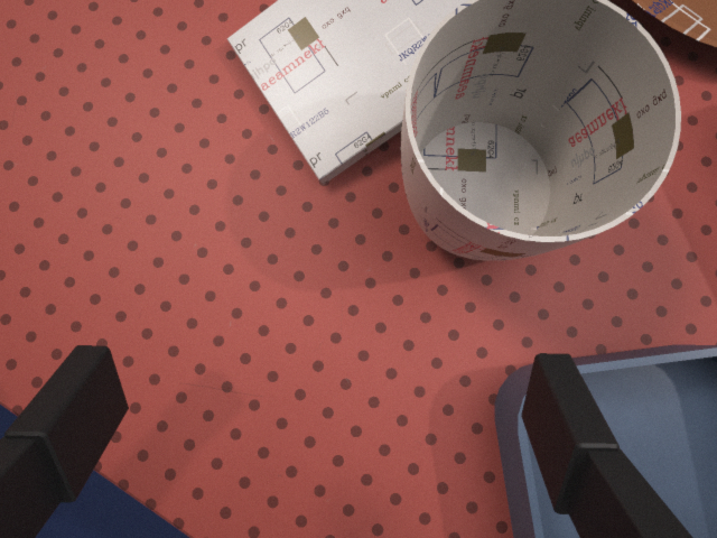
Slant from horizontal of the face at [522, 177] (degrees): 0
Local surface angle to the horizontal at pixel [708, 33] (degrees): 31
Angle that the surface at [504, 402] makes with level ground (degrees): 90
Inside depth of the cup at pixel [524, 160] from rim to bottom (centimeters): 8.0
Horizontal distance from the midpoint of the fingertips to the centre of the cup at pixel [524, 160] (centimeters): 10.0
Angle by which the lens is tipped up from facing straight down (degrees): 8
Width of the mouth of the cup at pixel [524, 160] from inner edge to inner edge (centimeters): 7.9
